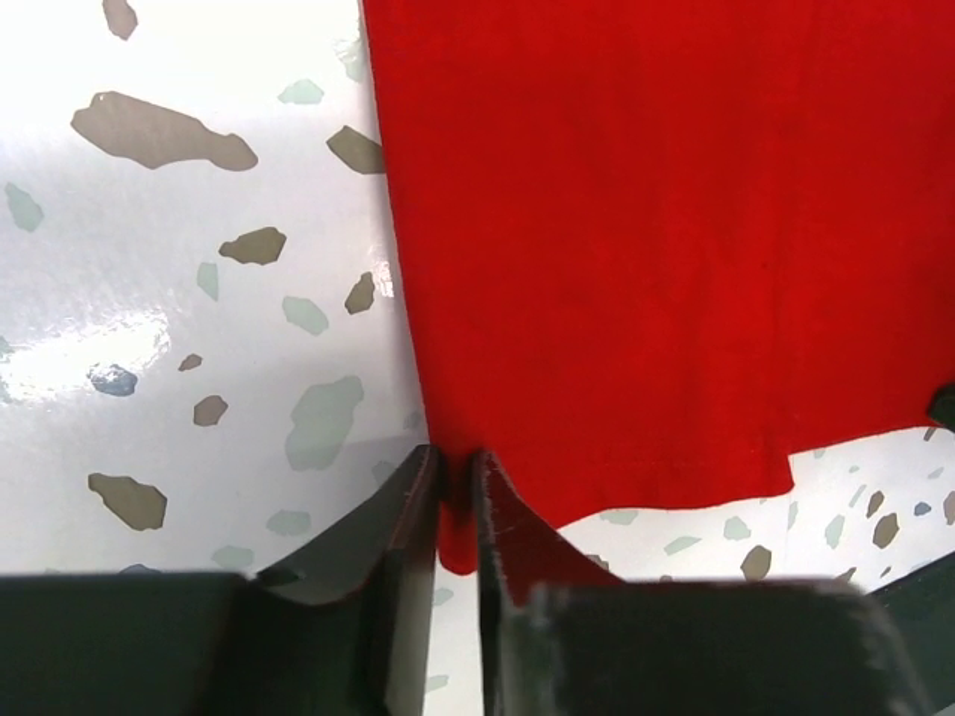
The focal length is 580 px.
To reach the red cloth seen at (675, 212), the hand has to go right.
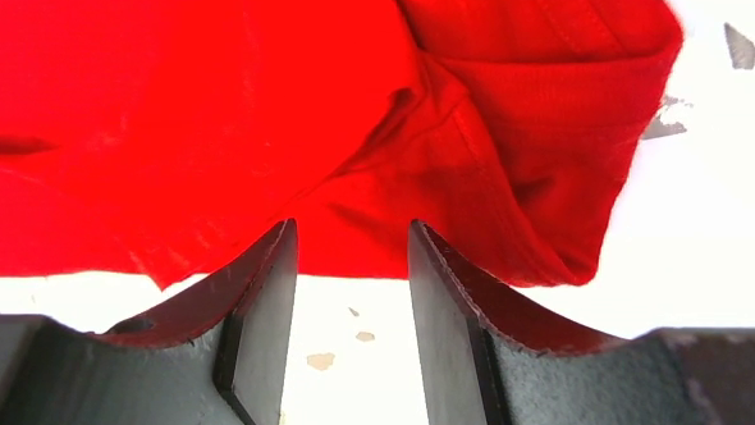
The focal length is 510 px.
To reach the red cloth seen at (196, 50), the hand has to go left.
